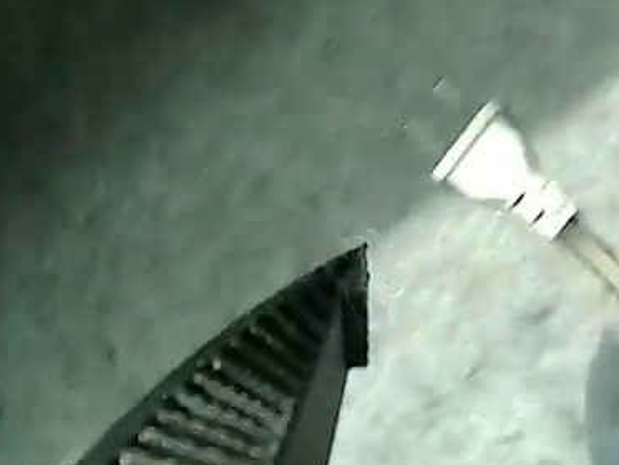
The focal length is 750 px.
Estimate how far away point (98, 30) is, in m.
0.252
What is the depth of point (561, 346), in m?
0.206
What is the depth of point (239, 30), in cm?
23.7
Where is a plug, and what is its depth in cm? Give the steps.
Position in the image: (490, 163)
Endpoints: (458, 135), (568, 221)
Apparent span = √((568 - 458)² + (221 - 135)²) = 140 px
Physical span ≈ 3.8 cm
Depth = focal length × physical span / apparent span = 750 × 3.8 / 140 = 20.4 cm
